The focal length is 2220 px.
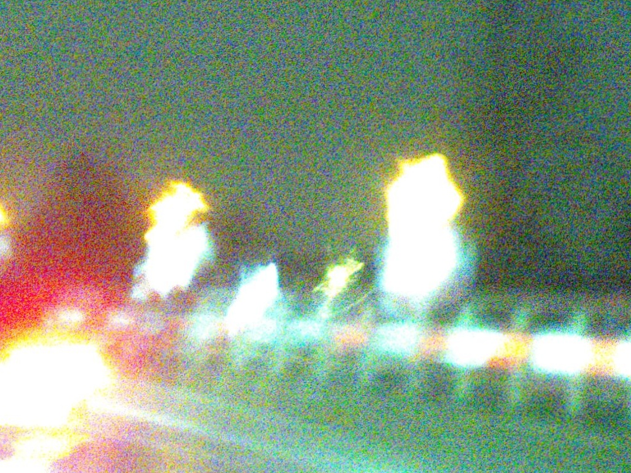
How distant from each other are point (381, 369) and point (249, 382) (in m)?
7.14

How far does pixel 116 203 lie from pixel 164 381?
804 cm

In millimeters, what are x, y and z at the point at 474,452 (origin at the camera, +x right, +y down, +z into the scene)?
(1495, 2027, 20953)

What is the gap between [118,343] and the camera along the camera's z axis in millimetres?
33181

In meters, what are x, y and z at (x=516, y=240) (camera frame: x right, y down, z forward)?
(2.21, 0.04, 24.50)

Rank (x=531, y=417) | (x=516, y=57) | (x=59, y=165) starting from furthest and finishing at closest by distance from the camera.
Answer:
(x=59, y=165) > (x=516, y=57) > (x=531, y=417)

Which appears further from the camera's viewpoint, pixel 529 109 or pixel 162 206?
pixel 162 206

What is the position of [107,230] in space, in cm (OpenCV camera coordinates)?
(-301, -9, 3204)

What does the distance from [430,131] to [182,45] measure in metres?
8.04

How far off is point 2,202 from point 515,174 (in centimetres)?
1642

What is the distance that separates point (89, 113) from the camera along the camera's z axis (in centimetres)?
3184

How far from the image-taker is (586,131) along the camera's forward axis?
967 inches

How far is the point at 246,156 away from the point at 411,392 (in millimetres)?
8133

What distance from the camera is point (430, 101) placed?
24.6m

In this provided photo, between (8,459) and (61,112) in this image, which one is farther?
(61,112)

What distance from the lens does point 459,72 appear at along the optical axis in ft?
80.6

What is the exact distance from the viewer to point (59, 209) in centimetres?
3916

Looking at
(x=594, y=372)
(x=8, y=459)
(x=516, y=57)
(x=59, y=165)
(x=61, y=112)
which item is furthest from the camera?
(x=59, y=165)

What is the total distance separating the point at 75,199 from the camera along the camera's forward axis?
31.8m

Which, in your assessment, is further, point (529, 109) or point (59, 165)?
point (59, 165)

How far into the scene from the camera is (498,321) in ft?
80.7

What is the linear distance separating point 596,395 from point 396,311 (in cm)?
519

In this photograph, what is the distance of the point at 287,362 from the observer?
27504mm
